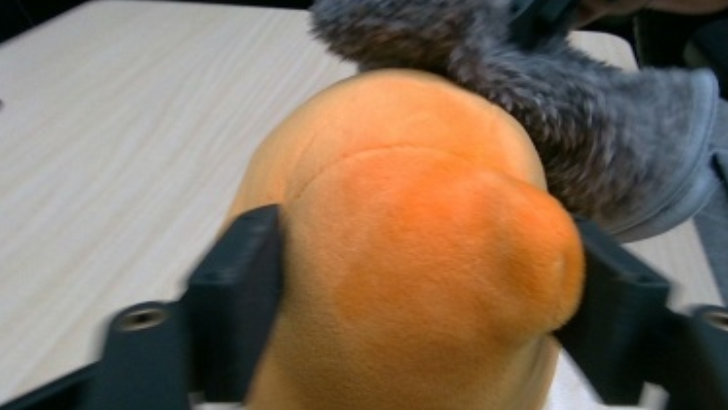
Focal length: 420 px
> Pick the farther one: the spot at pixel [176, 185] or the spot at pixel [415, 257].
spot at pixel [176, 185]
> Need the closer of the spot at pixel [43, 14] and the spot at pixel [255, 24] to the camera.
spot at pixel [255, 24]
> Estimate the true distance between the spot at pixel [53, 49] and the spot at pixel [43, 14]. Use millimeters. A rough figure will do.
1060
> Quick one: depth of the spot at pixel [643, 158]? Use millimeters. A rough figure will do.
113
